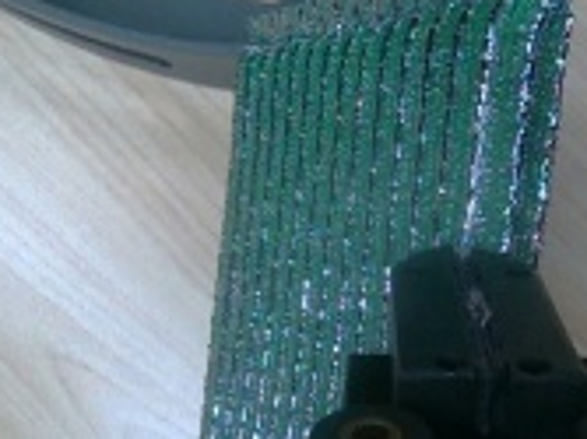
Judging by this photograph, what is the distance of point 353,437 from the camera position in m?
0.073

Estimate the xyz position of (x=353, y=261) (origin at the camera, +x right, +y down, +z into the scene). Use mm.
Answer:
(12, 8, 149)

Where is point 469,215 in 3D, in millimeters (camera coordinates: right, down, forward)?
(27, -1, 117)

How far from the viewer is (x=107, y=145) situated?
0.779ft

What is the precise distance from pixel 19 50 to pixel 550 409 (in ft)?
0.692

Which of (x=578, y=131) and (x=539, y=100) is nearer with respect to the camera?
(x=539, y=100)

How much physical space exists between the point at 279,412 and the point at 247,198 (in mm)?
51

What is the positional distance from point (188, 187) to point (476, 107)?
133 millimetres

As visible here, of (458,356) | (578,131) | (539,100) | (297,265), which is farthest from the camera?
(578,131)

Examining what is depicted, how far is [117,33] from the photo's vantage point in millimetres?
230

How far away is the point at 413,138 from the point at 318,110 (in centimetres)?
3.8

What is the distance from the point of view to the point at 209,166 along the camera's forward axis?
0.765ft

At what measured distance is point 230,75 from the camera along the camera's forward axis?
0.228 meters

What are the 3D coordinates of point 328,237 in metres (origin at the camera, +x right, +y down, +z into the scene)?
(0.008, 0.004, 0.159)

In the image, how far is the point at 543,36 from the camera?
0.344ft

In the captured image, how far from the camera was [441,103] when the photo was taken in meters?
0.123

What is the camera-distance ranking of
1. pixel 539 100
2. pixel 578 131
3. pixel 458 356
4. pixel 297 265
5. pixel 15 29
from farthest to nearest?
pixel 15 29 → pixel 578 131 → pixel 297 265 → pixel 539 100 → pixel 458 356

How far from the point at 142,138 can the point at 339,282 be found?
105mm

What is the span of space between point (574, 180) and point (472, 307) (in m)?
0.144

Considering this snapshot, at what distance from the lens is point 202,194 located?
0.233 meters

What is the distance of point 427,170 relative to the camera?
0.417ft

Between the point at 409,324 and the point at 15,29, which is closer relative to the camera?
the point at 409,324
